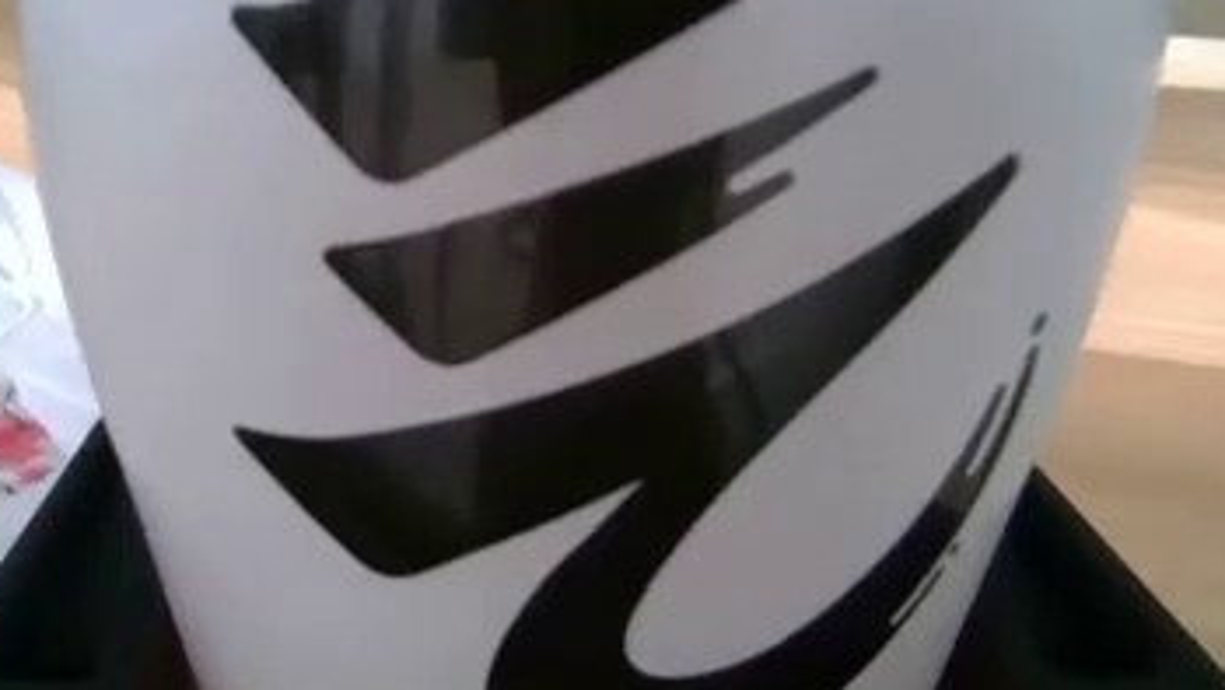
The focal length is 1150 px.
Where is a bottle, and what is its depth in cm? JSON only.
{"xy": [579, 415], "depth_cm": 6.0}
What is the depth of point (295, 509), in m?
0.067
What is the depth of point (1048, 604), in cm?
8.8
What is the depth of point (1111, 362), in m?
0.571
